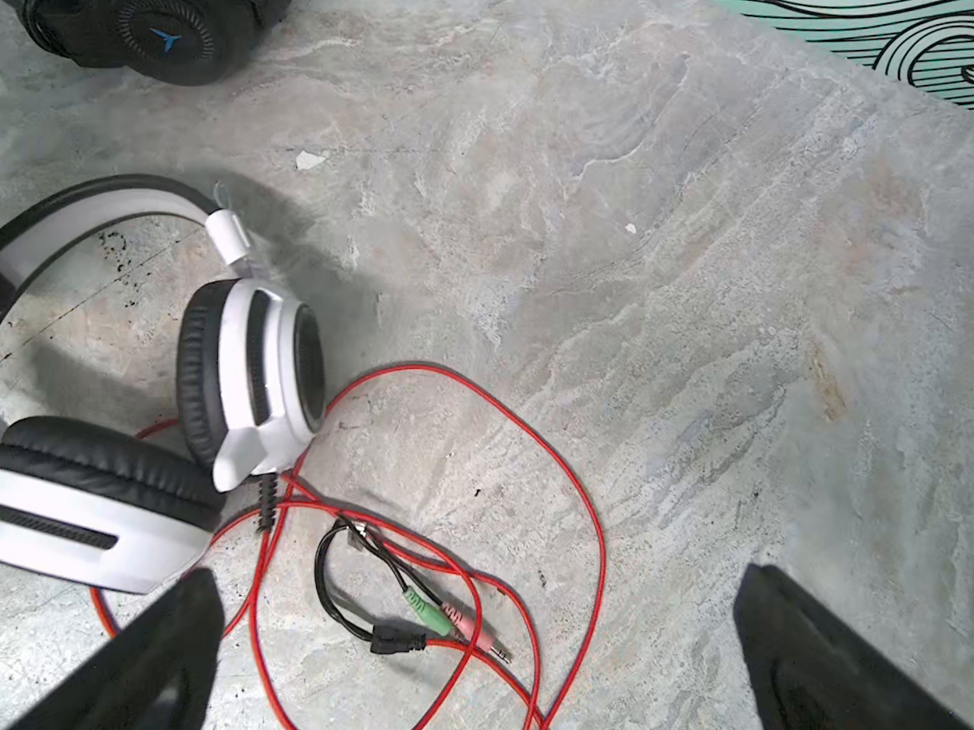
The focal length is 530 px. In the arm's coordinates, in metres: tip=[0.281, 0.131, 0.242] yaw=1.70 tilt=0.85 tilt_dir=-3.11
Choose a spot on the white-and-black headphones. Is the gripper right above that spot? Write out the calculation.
White-and-black headphones: pixel (91, 508)
Going straight down, the gripper lands at: (430, 540)
Offset right in the image ≈ -0.138 m
Offset up in the image ≈ 0.016 m
Image right, in the arm's axes = (cos(yaw), sin(yaw)) = (cos(1.70), sin(1.70)) = (-0.129, 0.992)
Image up, in the arm's axes = (-sin(yaw), cos(yaw)) = (-0.992, -0.129)
Move = offset right × image right + offset up × image up = -0.138 × (-0.129, 0.992) + 0.016 × (-0.992, -0.129) = (0.002, -0.139) m
New position = tip + move = (0.281, 0.131) + (0.002, -0.139) = (0.283, -0.008) m
Distance to move = √(0.002² + (-0.139)²) = 0.139 m
Lined up (within 0.02 m)? 0.139 ≥ 0.02, so no
